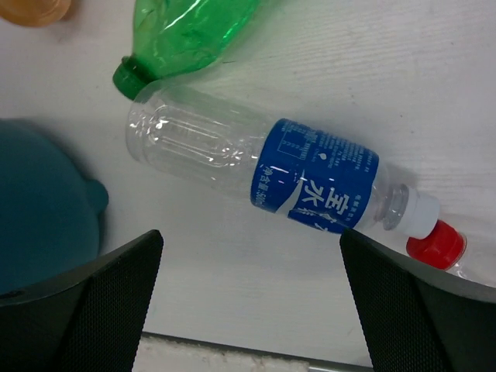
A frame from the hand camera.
Q: If my eyes are on the green bottle at pixel column 181, row 35 and I'm where the camera is, should I glance left or right to spot the small orange bottle at pixel column 33, row 13?
A. right B. left
A: B. left
Q: Which side of the green bottle at pixel column 181, row 35, right or left as the camera sees it, would you poke so that it slides closer to the wet bottle at pixel column 300, row 172?
A. right B. left
A: B. left
Q: If you guide a person sharing the camera's view toward the small orange bottle at pixel column 33, row 13 by clock directions, with 12 straight ahead, is it closer to 3 o'clock or 9 o'clock?
A. 9 o'clock B. 3 o'clock
A: A. 9 o'clock
